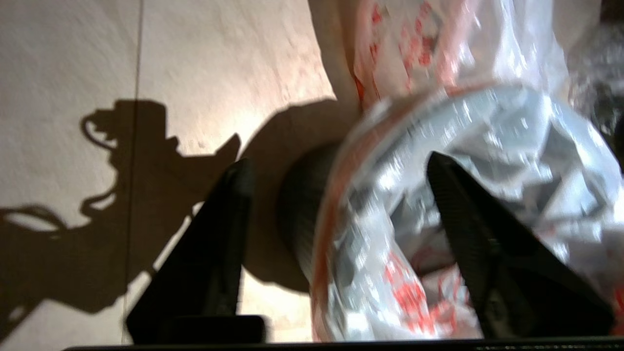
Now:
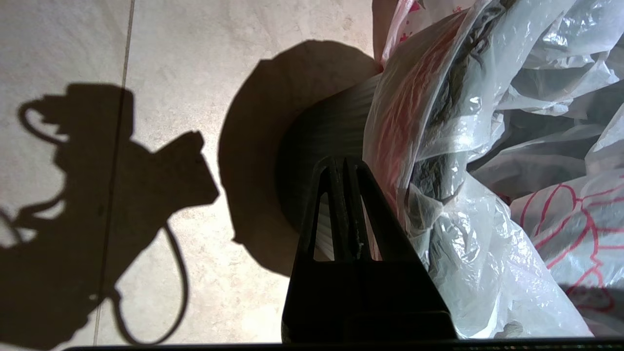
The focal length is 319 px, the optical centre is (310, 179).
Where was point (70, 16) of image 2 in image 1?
[93, 32]
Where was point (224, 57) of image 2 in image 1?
[219, 56]
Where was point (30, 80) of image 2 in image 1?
[66, 85]
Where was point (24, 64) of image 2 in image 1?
[61, 73]
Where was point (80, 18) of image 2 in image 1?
[101, 33]
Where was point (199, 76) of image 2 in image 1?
[198, 74]
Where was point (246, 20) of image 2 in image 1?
[236, 23]
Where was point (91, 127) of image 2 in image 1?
[113, 121]
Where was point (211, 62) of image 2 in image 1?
[208, 61]
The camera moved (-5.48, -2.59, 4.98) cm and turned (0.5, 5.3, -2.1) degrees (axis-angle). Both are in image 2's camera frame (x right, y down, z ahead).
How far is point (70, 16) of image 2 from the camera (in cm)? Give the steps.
Same point in image 1: (93, 32)
Lens distortion: small
Corrected for the turn = (93, 32) rotated by (-0.5, -5.3, 2.1) degrees = (54, 16)
Disparity in x = 54 - 70 = -16 px
Pixels from centre = 54 - 310 = -256 px
Depth = (focal length * move right - pixels from centre * move ahead) / disparity = (319 * (-5.48) - (-256) * 4.98) / (-16) = (-1748.12 - (-1274.88)) / (-16) = -473.24 / (-16) = 29.6 cm
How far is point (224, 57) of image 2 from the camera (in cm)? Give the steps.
Same point in image 1: (219, 56)
Lens distortion: small
Corrected for the turn = (219, 56) rotated by (-0.5, -5.3, 2.1) degrees = (191, 52)
Disparity in x = 191 - 224 = -33 px
Pixels from centre = 191 - 310 = -119 px
Depth = (focal length * move right - pixels from centre * move ahead) / disparity = (319 * (-5.48) - (-119) * 4.98) / (-33) = (-1748.12 - (-592.62)) / (-33) = -1155.5 / (-33) = 35.0 cm
